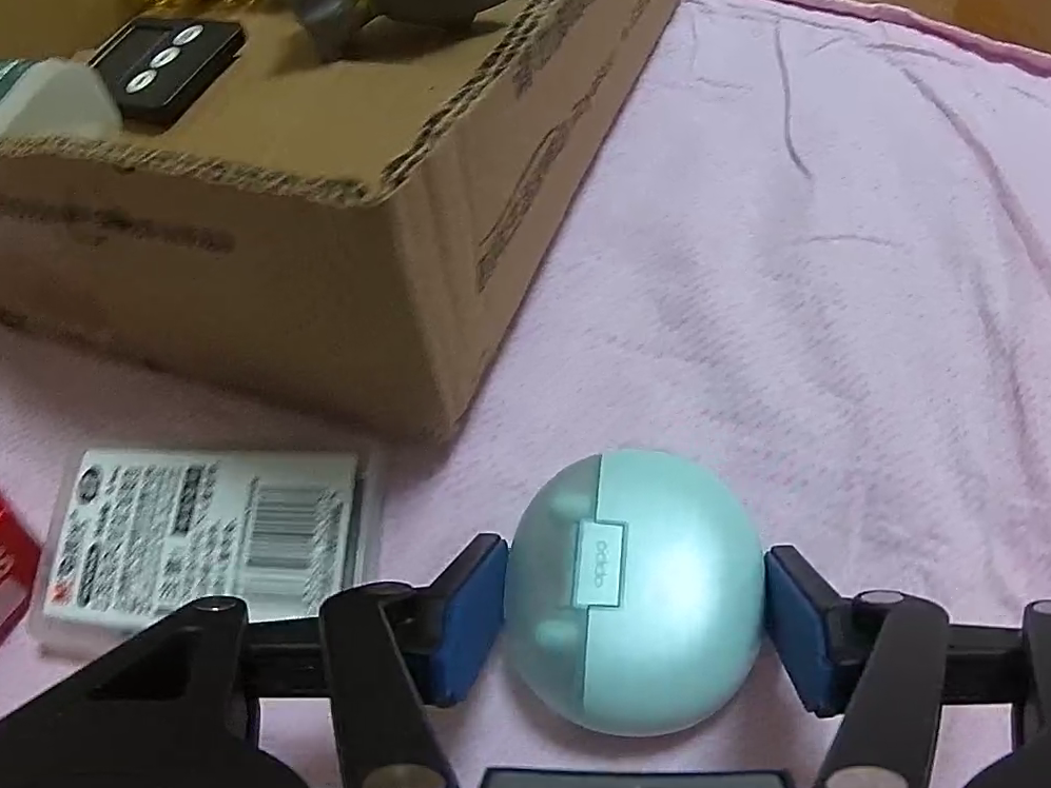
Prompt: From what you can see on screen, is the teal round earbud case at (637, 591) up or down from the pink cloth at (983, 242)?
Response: down

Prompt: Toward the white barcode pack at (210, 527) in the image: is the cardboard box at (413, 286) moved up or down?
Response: down

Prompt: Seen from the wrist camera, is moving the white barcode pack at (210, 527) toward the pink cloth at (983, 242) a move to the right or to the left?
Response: right

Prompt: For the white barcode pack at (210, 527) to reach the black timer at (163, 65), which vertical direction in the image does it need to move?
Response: up

